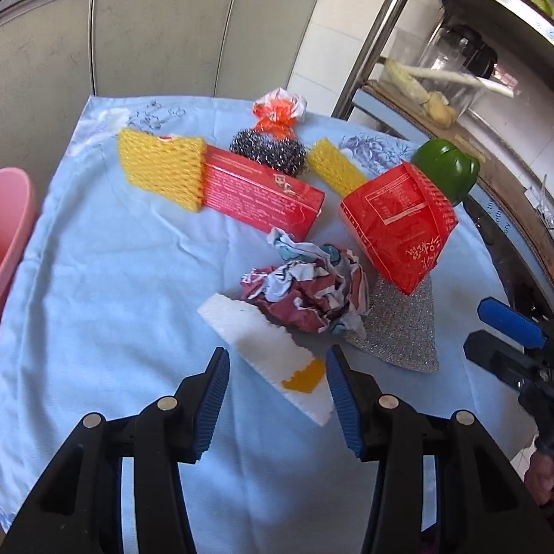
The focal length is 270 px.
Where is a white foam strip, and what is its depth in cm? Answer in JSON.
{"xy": [256, 343], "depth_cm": 14.4}
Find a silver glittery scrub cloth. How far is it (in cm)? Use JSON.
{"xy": [402, 335], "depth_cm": 18.1}
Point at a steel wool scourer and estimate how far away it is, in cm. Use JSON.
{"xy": [269, 152], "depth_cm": 18.8}
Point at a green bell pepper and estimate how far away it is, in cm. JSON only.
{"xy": [447, 169], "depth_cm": 25.2}
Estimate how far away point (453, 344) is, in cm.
20.1
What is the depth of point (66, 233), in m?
0.15
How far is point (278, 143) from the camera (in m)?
0.19
